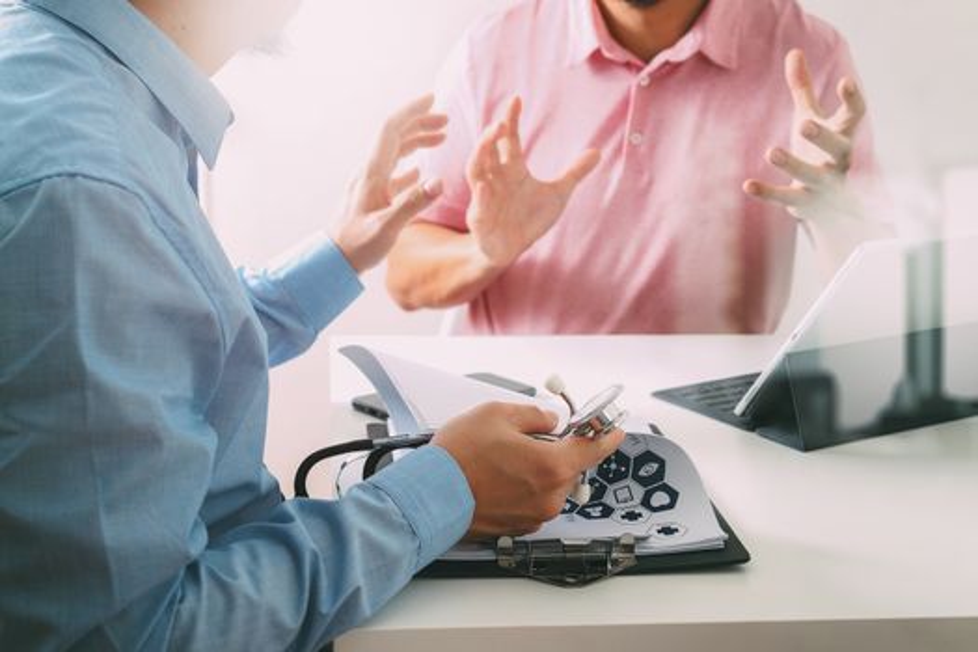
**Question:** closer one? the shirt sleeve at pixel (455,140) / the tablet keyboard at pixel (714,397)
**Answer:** the tablet keyboard

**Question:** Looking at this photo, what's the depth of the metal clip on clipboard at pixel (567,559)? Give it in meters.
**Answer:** 1.227 meters

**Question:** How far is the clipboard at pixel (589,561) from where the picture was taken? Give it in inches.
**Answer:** 48.4 inches

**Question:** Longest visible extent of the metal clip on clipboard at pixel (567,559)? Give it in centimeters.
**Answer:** 9.8 centimeters

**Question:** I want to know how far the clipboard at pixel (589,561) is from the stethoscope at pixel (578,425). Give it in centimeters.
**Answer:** 9.9 centimeters

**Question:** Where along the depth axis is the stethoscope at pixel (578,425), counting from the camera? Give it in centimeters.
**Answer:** 125.8 centimeters

